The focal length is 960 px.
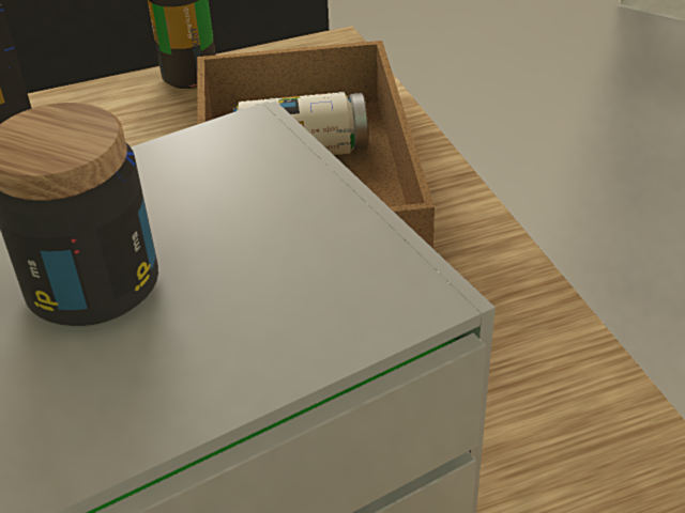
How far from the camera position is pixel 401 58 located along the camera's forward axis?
2.441 metres

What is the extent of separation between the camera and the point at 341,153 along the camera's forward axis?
3.254 ft

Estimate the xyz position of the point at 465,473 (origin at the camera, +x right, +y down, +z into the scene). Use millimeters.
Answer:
(75, 133, 590)

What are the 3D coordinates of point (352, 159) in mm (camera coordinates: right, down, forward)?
(11, -101, 1001)

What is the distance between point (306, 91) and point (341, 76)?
0.043 metres

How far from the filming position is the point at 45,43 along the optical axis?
4.056 feet

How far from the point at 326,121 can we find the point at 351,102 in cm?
3.5

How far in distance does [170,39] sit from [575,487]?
0.672 meters

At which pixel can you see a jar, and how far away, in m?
(74,214), 0.474 m

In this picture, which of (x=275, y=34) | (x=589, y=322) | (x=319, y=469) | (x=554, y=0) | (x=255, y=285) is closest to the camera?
(x=319, y=469)

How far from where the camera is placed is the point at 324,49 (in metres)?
1.036

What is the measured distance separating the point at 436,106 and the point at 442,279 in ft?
5.779

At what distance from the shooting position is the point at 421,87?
233.1 cm

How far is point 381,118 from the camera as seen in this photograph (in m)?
1.059

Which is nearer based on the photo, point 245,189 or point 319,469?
point 319,469

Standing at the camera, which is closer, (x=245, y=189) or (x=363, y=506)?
(x=363, y=506)

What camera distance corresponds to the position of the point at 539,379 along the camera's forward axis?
0.765 metres

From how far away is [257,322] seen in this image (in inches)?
20.71
